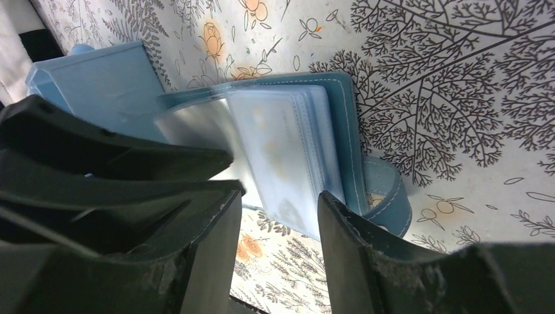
How far off is the spot at pixel (377, 69) from the spot at pixel (432, 73) (meters)? Reply in plain English. The spot at pixel (432, 73) and the spot at pixel (377, 69) are 0.021m apart.
Estimate the true distance between the spot at pixel (347, 114) and the spot at pixel (46, 51). Give it in meters. Reply in plain English. The spot at pixel (347, 114) and the spot at pixel (46, 51) are 0.469m apart.
Looking at this photo, what's the depth of the spot at pixel (432, 73) (meters)? Reply in plain English. The depth of the spot at pixel (432, 73) is 0.099m.
Judging from the image, how far is the spot at pixel (186, 25) from the spot at pixel (381, 182) (meters)? Reply in plain English. The estimated distance from the spot at pixel (381, 182) to the spot at pixel (186, 25) is 0.153m.
Is the spot at pixel (347, 114) nearer to the point the photo was taken from than the spot at pixel (498, 182)? Write 1 for yes and 0 for no. 0
Less than 0.2m from the camera: is that where the spot at pixel (381, 182) is? Write 1 for yes and 0 for no. 1
What distance is the spot at pixel (186, 25) from the camera at (meters)? Reply in plain English. Seen from the camera, the spot at pixel (186, 25) lies at a depth of 0.181m.
